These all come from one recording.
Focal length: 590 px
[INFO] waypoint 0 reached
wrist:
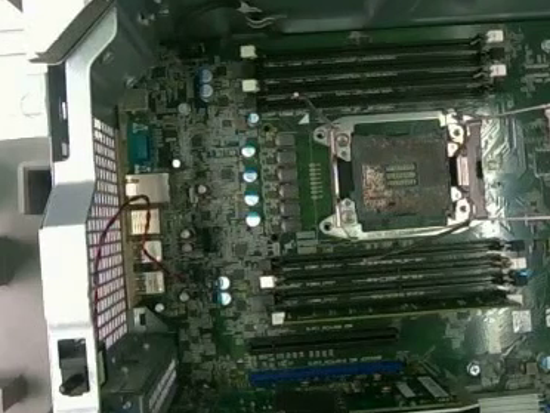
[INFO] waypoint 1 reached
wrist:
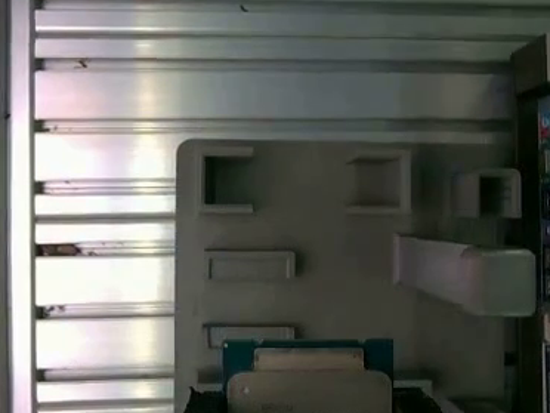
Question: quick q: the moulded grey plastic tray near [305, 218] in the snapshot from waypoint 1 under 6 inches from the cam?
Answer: Nope.

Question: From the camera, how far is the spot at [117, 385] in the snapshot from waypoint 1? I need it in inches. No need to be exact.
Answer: 15 inches.

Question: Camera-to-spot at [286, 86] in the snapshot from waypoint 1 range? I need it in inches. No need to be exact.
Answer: 15 inches.

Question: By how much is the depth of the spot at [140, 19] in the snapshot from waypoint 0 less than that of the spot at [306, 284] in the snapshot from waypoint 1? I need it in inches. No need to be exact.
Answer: 4 inches.

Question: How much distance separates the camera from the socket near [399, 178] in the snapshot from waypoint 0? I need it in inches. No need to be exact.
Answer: 14 inches.

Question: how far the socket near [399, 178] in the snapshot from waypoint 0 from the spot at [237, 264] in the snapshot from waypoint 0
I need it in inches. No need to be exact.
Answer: 4 inches.

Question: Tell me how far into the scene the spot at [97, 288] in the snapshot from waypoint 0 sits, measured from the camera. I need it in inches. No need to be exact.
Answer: 11 inches.

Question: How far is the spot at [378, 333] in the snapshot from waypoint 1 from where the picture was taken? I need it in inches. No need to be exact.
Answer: 15 inches.

